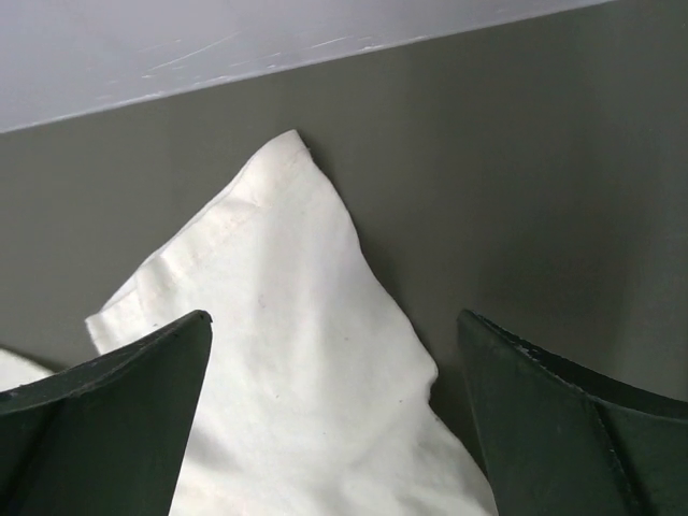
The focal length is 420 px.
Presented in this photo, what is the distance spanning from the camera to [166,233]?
0.770ft

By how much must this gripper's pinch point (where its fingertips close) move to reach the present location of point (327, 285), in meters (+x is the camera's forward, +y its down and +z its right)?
(0.034, -0.010, -0.003)

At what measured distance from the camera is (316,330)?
185 millimetres

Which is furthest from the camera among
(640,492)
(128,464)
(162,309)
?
(162,309)

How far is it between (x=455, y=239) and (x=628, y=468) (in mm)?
104

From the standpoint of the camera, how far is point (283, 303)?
0.194m

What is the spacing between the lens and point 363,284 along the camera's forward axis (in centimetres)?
17.5

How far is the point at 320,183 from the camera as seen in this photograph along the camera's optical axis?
0.184 metres

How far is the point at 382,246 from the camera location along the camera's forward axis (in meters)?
0.173

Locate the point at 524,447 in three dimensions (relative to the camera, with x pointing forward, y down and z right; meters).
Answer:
(0.096, 0.043, 0.041)

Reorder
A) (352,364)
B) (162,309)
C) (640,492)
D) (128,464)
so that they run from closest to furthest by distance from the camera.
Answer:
(640,492) → (128,464) → (352,364) → (162,309)

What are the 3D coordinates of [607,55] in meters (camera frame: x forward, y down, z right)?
(0.134, -0.066, 0.085)

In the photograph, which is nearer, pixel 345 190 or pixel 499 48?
pixel 499 48

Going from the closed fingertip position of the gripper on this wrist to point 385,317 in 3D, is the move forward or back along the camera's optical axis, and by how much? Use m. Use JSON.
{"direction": "forward", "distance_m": 0.021}

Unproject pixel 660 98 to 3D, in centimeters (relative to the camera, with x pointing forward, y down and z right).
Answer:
(12.7, -5.0, 9.7)

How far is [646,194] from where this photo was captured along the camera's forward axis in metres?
0.130

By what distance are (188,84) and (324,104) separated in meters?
0.086

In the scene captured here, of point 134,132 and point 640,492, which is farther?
point 134,132

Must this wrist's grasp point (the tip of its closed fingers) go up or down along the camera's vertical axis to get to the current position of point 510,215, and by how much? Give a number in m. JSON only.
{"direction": "up", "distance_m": 0.037}

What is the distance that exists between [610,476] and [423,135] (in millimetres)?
129

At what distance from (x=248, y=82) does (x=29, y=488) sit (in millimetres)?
189

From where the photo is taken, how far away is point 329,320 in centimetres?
18.2

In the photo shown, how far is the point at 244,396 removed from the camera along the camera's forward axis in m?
0.205

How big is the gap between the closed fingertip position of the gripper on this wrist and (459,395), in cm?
5.7

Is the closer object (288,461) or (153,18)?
(153,18)

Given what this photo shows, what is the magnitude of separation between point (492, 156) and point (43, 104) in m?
0.273

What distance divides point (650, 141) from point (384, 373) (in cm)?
12.1
